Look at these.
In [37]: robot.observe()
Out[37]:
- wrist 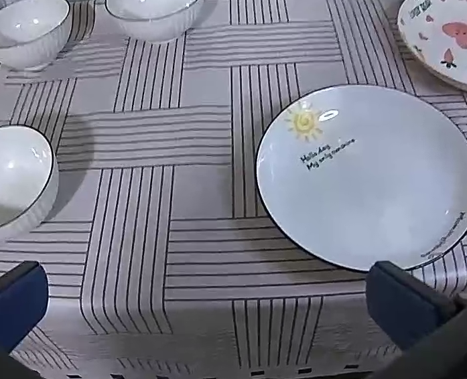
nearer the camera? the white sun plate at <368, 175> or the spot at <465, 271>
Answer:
Should be the spot at <465, 271>.
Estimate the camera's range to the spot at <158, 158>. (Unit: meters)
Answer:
It's roughly 0.484 meters from the lens.
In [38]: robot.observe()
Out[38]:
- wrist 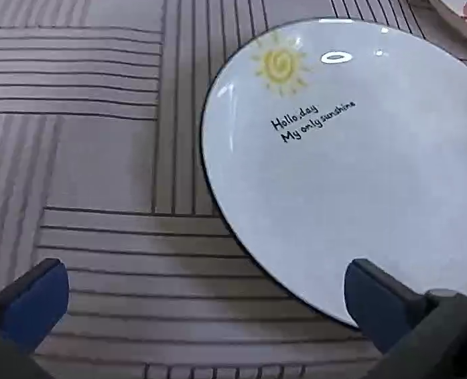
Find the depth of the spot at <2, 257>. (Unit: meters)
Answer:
I'd say 0.225 meters.
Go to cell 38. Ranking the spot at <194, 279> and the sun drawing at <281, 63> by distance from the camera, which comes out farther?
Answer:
The sun drawing at <281, 63>, it's more distant.
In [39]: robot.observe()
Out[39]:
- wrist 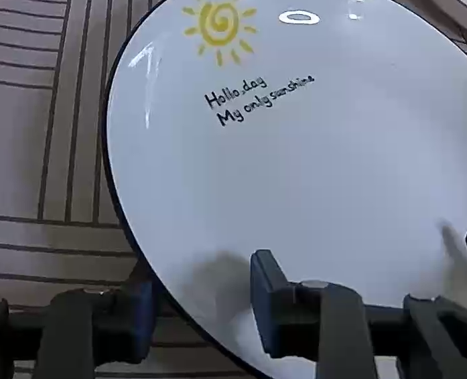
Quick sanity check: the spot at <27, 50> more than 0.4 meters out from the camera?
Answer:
No.
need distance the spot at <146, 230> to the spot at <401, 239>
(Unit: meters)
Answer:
That's roughly 0.108 meters.
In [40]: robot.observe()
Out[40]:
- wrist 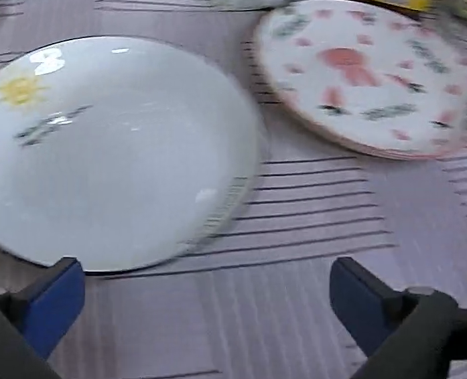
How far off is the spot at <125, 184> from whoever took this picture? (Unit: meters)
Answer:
The camera is 0.303 meters from the spot at <125, 184>.
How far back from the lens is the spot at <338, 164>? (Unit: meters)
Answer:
0.355 meters, roughly.
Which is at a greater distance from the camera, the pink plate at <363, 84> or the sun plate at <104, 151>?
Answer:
Probably the pink plate.
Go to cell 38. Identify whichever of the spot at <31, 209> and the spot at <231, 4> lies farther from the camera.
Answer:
The spot at <231, 4>, by depth.
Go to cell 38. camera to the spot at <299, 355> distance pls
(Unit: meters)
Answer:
Close to 0.223 meters.
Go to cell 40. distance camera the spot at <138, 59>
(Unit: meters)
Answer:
I'd say 0.352 meters.
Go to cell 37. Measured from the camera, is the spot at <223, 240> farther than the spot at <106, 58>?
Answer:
No.
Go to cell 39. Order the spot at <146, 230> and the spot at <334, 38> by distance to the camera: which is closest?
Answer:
That's the spot at <146, 230>.
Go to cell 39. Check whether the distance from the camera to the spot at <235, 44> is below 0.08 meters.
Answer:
No.
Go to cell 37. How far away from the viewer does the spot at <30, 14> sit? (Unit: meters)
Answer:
About 0.585 meters.
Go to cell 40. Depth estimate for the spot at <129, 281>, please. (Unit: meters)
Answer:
Roughly 0.277 meters from the viewpoint.
